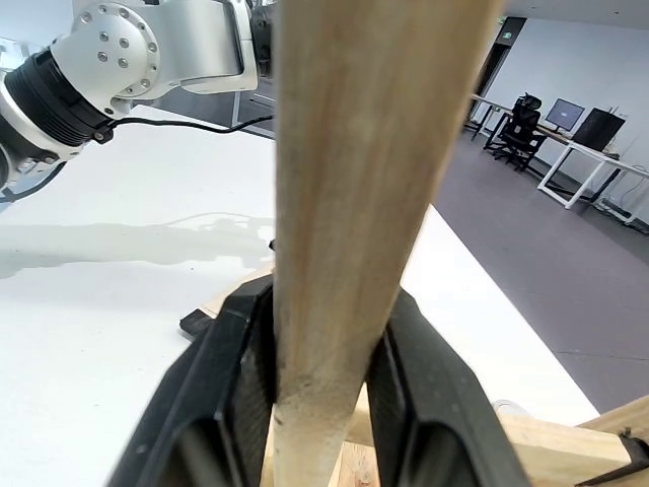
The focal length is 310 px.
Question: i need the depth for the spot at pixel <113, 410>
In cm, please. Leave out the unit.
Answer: 22.2

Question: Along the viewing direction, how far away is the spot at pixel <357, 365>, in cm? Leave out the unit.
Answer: 6.9

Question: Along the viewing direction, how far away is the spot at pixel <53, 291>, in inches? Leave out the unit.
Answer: 11.0

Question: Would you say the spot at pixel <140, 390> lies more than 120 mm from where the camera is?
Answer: Yes

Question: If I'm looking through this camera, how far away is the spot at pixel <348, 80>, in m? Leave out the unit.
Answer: 0.041

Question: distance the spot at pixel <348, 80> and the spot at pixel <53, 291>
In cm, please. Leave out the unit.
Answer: 34.7

